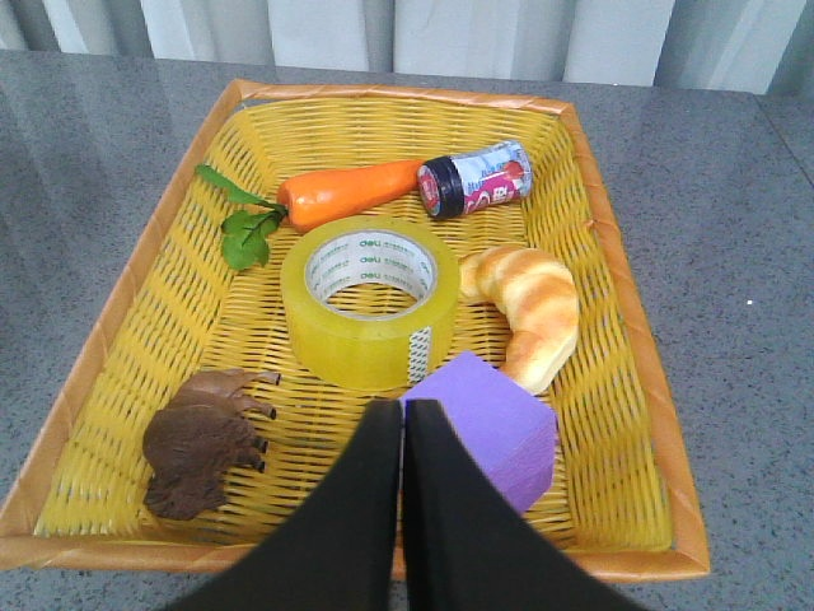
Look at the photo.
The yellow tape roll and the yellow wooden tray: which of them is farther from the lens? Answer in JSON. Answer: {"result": "yellow tape roll"}
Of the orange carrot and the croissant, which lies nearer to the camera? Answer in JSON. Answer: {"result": "croissant"}
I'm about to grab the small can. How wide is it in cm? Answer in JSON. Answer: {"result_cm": 4.1}
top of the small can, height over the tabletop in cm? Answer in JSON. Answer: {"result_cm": 5.3}
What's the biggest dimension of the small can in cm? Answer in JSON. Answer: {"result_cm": 8.4}
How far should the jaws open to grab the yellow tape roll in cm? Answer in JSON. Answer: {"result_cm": 9.9}
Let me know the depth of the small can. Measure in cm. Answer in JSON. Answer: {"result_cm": 45.6}
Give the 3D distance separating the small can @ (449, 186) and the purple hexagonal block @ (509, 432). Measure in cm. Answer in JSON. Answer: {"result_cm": 22.6}
